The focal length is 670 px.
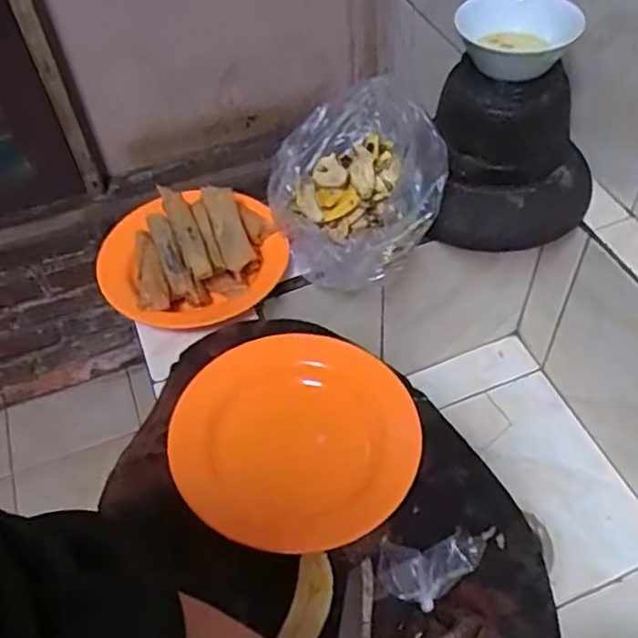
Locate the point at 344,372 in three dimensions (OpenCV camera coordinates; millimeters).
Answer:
(23, 50, 622)

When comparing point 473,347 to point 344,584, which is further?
point 473,347

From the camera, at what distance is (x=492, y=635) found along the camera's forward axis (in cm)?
49.3

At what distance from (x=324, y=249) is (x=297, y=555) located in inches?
12.64

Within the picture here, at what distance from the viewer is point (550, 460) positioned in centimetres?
90.6

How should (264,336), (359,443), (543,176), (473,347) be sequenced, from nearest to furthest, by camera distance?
(359,443) → (264,336) → (543,176) → (473,347)

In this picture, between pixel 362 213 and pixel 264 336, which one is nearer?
pixel 264 336

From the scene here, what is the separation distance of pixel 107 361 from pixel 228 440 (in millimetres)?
1087

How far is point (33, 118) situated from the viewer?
118.6 cm

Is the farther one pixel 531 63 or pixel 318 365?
pixel 531 63

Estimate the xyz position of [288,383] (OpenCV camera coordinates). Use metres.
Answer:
(-0.029, 0.060, 0.626)

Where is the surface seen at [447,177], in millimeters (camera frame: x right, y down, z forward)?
(140, -155, 731)

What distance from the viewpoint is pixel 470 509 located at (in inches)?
21.81

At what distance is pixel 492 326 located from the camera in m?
0.998

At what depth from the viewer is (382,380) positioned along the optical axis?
0.610 meters

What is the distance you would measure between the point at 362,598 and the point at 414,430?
141 mm

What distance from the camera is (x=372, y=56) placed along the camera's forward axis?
1.259m

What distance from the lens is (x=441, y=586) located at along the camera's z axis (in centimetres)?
48.7

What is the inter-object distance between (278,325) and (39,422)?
116.3 cm

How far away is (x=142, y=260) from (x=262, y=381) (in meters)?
0.208

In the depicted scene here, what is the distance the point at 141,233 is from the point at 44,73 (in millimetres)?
501

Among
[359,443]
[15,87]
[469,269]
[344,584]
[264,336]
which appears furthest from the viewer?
[15,87]

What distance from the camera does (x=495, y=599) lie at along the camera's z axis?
50.7 centimetres
